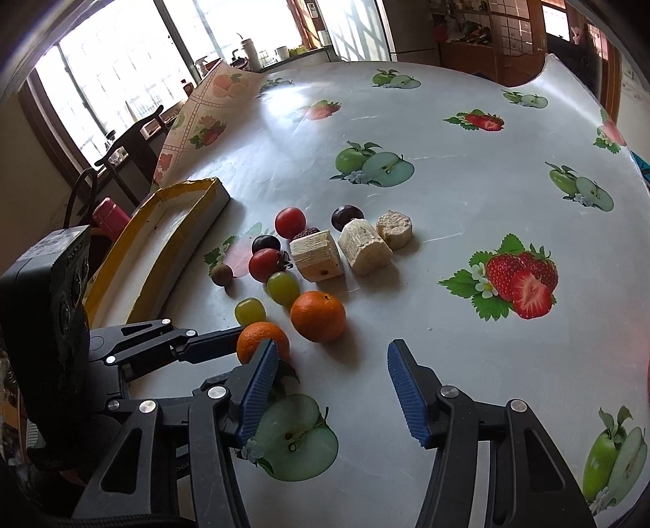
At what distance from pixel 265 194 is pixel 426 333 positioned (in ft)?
0.788

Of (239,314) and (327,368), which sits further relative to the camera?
(239,314)

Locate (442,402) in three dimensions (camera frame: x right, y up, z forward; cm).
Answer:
(3.7, -4.1, 6.9)

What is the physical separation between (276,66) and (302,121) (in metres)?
1.366

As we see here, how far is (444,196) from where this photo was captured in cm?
20.3

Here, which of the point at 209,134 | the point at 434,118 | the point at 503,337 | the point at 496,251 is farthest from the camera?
the point at 209,134

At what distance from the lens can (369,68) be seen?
0.367 m

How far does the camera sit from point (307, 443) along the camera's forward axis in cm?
12.4

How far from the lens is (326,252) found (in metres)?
0.176

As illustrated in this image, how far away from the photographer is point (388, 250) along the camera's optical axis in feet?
0.566

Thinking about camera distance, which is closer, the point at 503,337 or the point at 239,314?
the point at 503,337

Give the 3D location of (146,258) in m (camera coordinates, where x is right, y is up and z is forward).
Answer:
(-0.279, 0.028, 0.305)

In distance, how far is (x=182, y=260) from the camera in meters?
0.258

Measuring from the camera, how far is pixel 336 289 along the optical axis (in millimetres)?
186

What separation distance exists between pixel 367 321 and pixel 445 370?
0.198ft

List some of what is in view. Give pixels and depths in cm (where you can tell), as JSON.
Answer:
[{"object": "yellow-rimmed white tray", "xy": [171, 227]}, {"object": "tablecloth", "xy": [446, 203], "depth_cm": 19.8}]

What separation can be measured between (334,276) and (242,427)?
14.2cm

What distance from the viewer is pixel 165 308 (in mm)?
240
